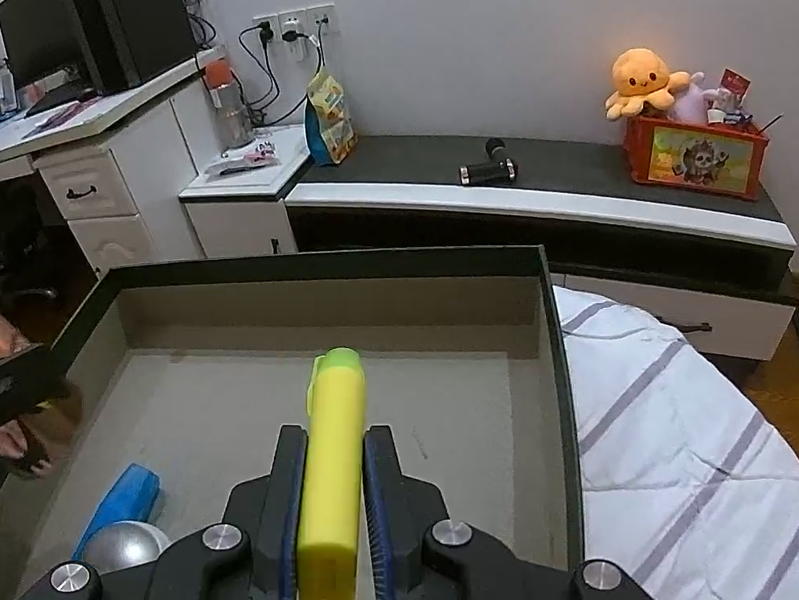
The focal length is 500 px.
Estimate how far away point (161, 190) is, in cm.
115.7
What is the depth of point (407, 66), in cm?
114.4
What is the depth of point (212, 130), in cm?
129.9
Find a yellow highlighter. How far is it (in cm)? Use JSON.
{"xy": [338, 389], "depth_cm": 12.3}
